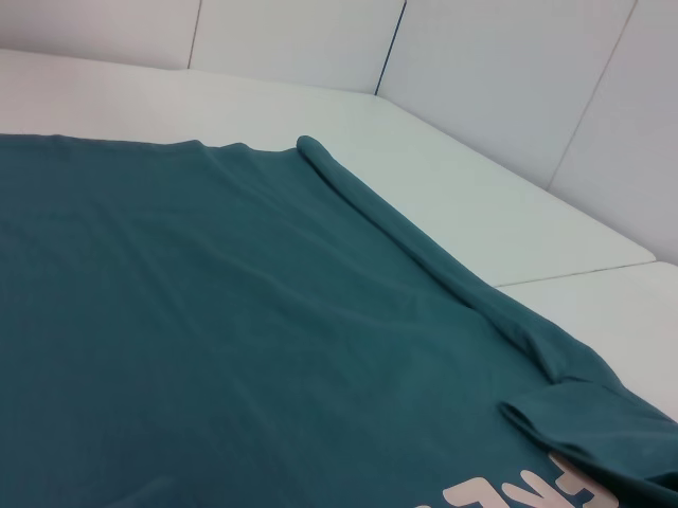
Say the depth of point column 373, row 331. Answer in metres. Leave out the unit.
0.452
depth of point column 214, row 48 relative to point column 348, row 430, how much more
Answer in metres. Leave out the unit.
0.580
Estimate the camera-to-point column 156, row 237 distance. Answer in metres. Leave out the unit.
0.478
